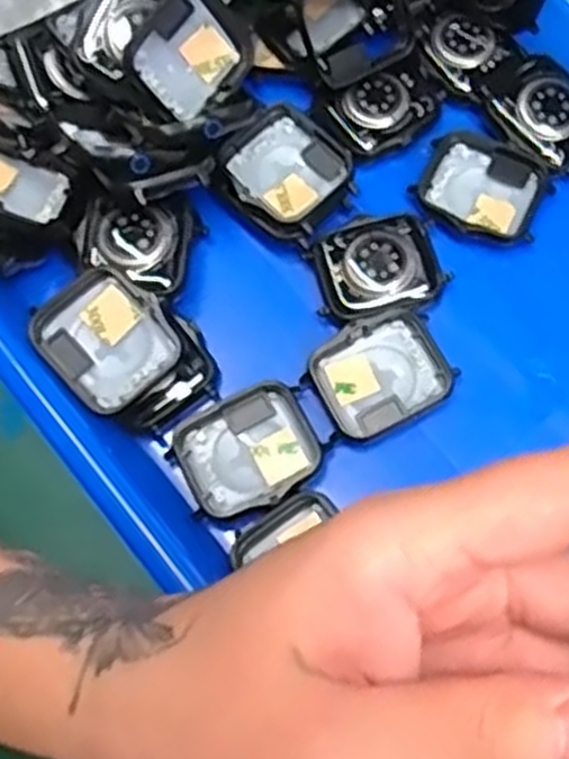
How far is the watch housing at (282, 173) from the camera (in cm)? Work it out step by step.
Endpoints: (237, 132), (329, 214)
True size ≈ 4.5 cm
Apparent size = sqrt((329 - 237)^2 + (214 - 132)^2) = 123 px
Focal length ≈ 870 px
Depth = focal length * true size / apparent size = 870 * 4.5 / 123 = 31.8 cm
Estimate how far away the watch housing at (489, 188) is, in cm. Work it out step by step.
Endpoints: (425, 166), (535, 213)
True size ≈ 4.5 cm
Apparent size = sqrt((535 - 425)^2 + (213 - 166)^2) = 120 px
Depth = focal length * true size / apparent size = 870 * 4.5 / 120 = 32.6 cm
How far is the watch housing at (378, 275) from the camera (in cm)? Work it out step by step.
Endpoints: (316, 278), (435, 254)
True size ≈ 4.3 cm
Apparent size = sqrt((435 - 316)^2 + (278 - 254)^2) = 121 px
Depth = focal length * true size / apparent size = 870 * 4.3 / 121 = 30.9 cm
